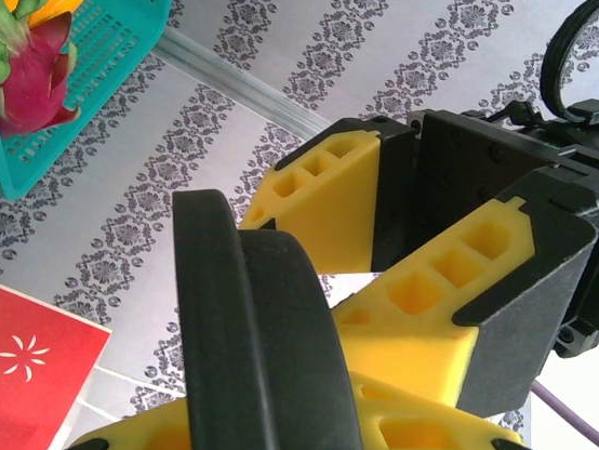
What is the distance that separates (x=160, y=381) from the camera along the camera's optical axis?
514 mm

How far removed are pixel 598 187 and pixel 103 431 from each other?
0.377ft

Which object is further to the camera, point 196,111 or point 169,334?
point 196,111

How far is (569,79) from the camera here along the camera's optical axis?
0.573 m

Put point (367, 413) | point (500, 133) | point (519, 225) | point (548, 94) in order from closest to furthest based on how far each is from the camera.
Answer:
point (367, 413)
point (519, 225)
point (500, 133)
point (548, 94)

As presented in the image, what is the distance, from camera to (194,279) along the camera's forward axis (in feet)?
0.197

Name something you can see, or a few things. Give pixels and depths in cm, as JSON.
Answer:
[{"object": "pink dragon fruit", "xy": [32, 73], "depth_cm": 35.8}]

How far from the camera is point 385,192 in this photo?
16.1 cm

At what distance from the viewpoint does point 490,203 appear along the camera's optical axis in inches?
4.19

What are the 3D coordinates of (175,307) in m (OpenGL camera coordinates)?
(-0.164, -0.110, -0.561)

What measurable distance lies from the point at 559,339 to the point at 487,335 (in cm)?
6.9

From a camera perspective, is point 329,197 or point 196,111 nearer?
point 329,197

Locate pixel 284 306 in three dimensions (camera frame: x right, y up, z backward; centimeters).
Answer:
(-0.2, -1.2, -6.5)

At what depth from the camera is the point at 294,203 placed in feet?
0.463

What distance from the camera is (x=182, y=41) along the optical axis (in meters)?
0.721

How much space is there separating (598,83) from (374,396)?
660 millimetres

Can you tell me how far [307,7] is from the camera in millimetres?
625

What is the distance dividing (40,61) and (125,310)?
30.2 cm
